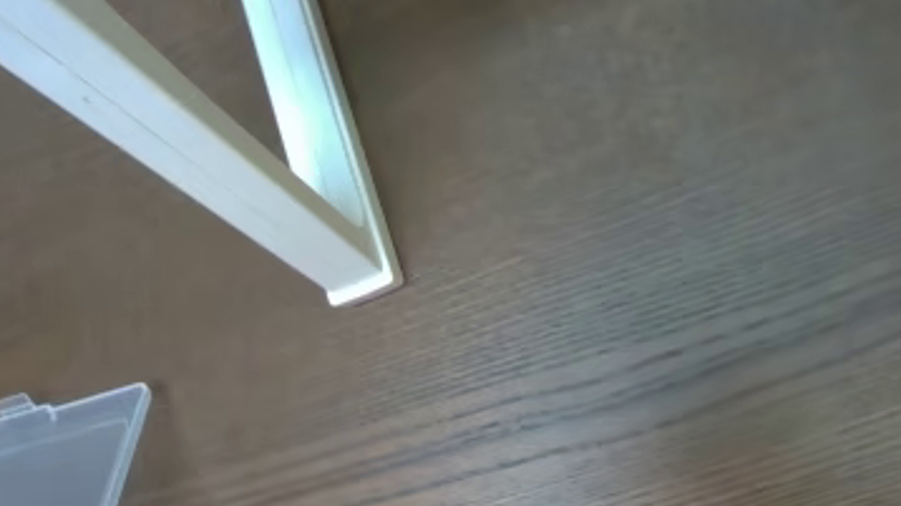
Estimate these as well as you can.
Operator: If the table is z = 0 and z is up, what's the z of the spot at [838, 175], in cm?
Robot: 0.0cm.
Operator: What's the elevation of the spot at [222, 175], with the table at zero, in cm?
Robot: 8.7cm.
